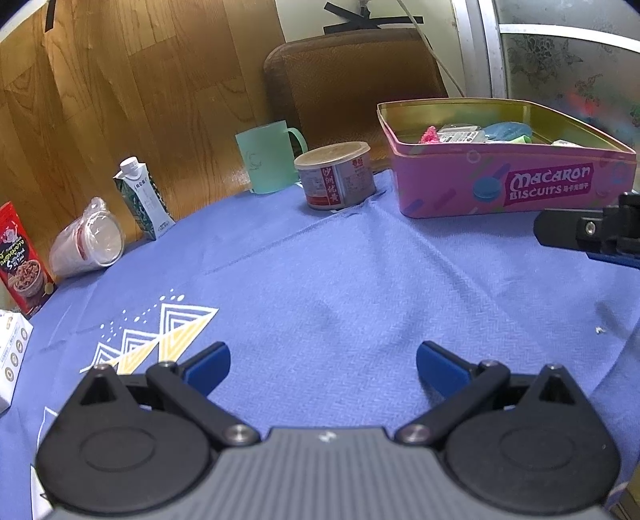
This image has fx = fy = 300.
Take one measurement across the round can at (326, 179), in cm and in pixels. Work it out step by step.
Physical size ≈ 8.0 cm
Edge pixels: (302, 185), (371, 168)
Apparent size = √((371 − 302)² + (185 − 168)²) = 71 px
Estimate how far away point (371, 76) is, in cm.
45.7
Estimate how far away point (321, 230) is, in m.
0.293
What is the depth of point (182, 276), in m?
0.290
